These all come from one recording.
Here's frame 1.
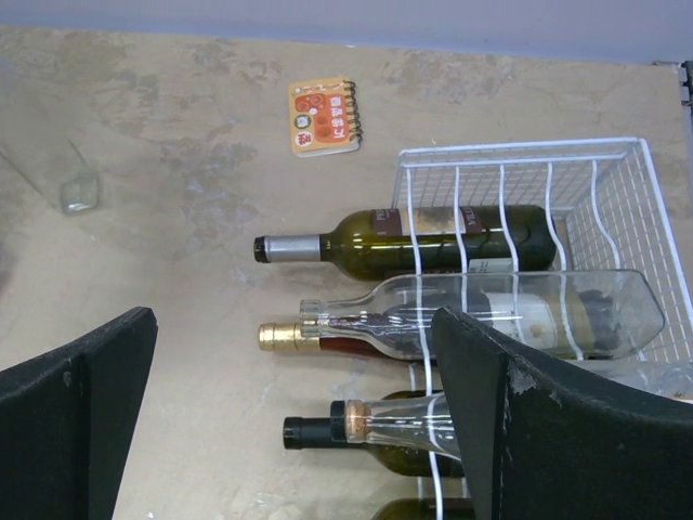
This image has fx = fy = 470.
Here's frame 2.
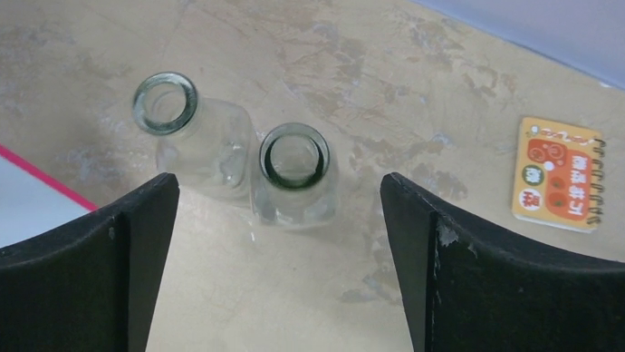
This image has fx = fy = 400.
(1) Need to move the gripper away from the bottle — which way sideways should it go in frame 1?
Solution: Left.
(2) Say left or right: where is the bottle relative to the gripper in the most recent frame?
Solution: Left.
